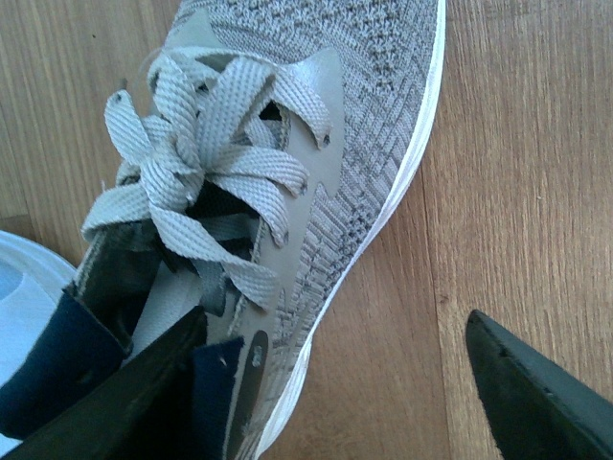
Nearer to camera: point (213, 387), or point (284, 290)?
point (213, 387)
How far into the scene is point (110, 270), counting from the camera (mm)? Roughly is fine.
88 millimeters
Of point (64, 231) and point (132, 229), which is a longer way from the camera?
point (64, 231)
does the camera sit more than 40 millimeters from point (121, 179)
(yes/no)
yes
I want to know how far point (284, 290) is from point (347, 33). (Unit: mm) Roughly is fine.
73 millimeters
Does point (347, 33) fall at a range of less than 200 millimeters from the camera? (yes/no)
yes
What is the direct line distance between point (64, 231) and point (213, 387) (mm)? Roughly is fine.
173 millimeters
